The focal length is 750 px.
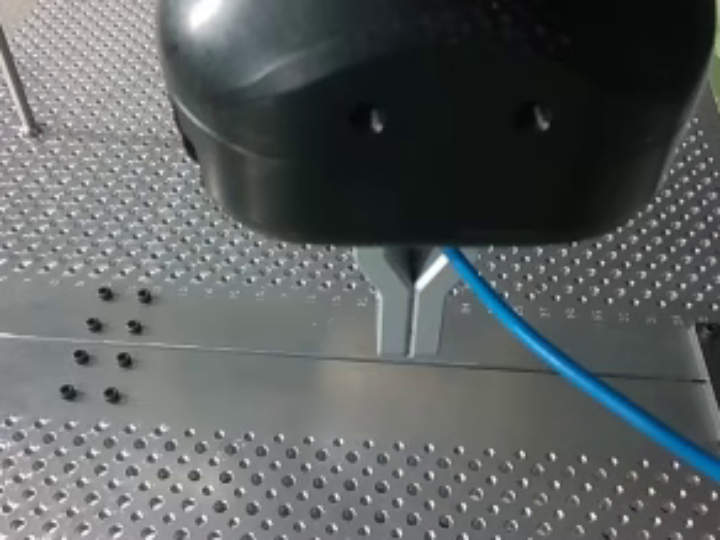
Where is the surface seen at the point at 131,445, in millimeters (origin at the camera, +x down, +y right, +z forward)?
(115, -150, 487)

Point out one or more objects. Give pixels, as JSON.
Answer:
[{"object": "round blue cable", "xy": [612, 398]}]

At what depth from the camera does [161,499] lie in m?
0.46

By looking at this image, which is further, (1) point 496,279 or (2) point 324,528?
(1) point 496,279

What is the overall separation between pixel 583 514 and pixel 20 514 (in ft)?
1.14

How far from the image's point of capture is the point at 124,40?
816mm

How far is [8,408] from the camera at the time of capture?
1.652ft

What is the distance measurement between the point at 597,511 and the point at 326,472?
0.17 meters

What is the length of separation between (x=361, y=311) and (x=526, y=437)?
6.05 inches

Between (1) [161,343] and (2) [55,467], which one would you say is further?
(1) [161,343]

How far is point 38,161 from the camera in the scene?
0.68 meters

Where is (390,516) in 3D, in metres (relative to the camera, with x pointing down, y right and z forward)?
(0.153, 0.019, 0.458)

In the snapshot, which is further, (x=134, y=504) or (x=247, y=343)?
(x=247, y=343)

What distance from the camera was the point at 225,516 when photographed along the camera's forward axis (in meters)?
0.46

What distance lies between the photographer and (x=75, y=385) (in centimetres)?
51.6

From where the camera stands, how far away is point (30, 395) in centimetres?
51.0

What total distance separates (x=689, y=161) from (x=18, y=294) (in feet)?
1.94

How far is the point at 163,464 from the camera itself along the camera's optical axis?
1.569ft
